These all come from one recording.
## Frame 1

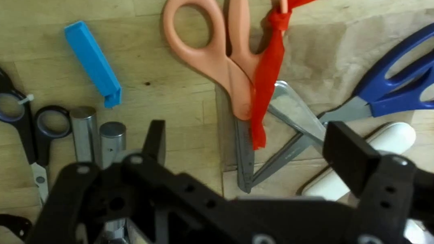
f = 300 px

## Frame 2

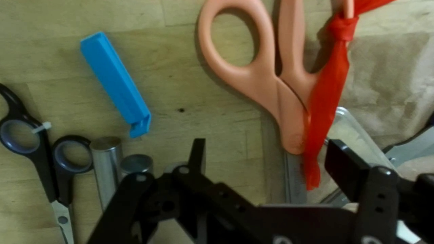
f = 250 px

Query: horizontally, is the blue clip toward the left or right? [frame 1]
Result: Left.
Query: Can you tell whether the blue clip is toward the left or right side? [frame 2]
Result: Left.
